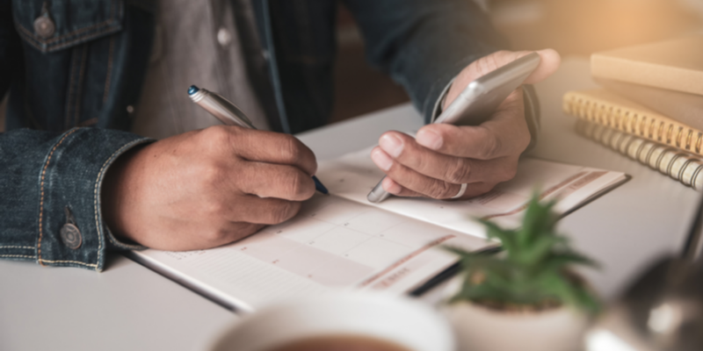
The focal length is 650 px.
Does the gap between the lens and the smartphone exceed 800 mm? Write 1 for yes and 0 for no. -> 0
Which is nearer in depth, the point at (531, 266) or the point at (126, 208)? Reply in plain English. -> The point at (531, 266) is the nearer one.
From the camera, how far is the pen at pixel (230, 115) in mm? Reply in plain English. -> Its depth is about 457 mm.
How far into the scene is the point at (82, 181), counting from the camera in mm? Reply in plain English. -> Roughly 438 mm from the viewpoint.
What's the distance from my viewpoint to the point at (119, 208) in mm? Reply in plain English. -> It's 451 mm away.
